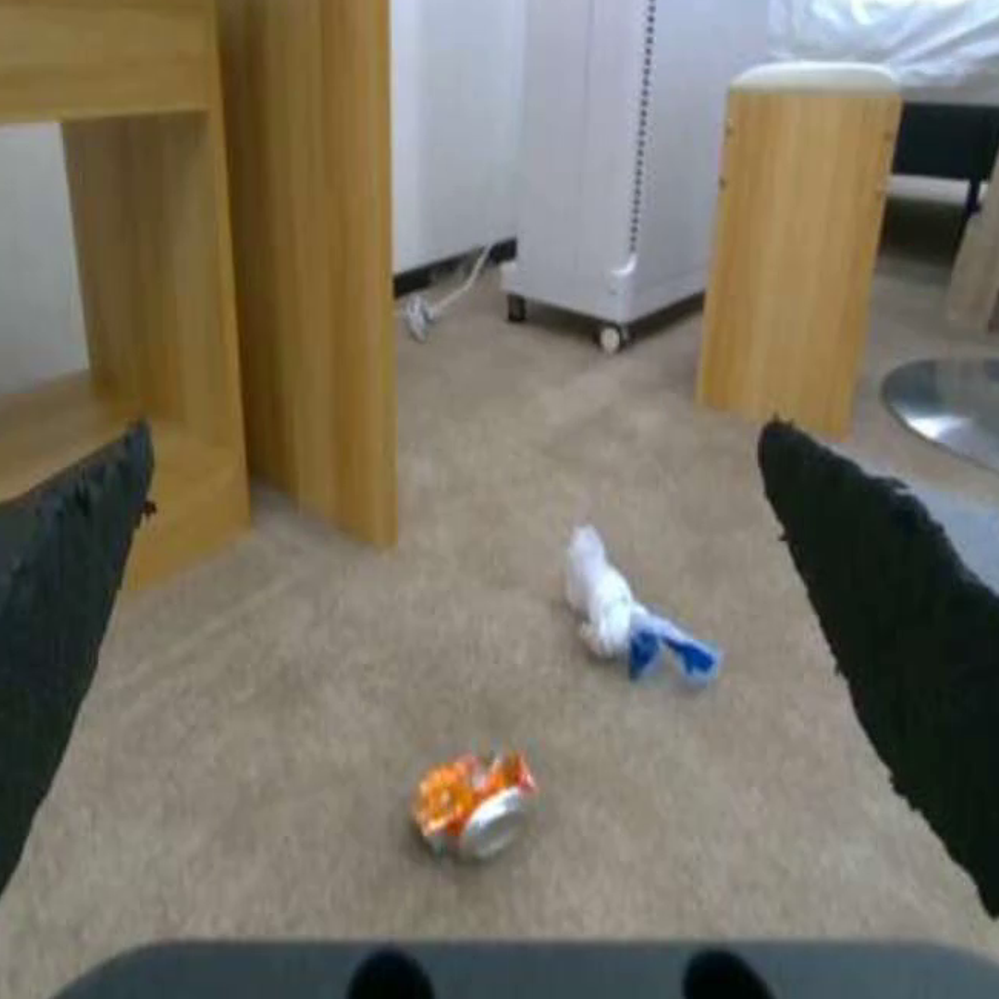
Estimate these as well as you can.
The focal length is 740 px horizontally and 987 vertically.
The estimated width of the crushed orange can is nine centimetres.
The photo places the crushed orange can at a depth of fifty-five centimetres.
